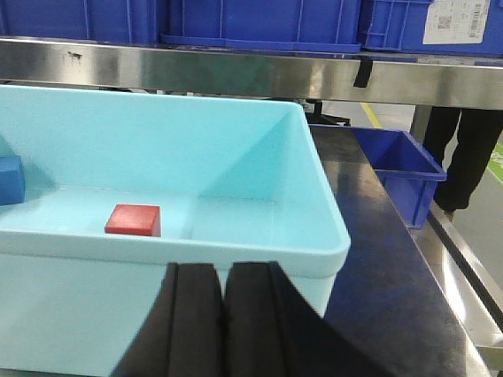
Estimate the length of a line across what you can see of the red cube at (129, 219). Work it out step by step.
True size ≈ 3.6 cm
Edge pixels: (109, 218), (160, 221)
Size in pixels = √((160 - 109)² + (221 - 218)²) = 51 px
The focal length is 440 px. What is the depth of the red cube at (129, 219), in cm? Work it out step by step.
Distance = focal length · true size / size in pixels = 440 · 3.6 / 51 = 31.1 cm
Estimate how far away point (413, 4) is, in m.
0.739
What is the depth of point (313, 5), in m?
0.739
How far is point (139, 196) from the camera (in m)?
0.429
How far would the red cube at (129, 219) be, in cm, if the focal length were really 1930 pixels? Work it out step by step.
Distance = focal length · true size / size in pixels = 1930 · 3.6 / 51 = 136.2 cm
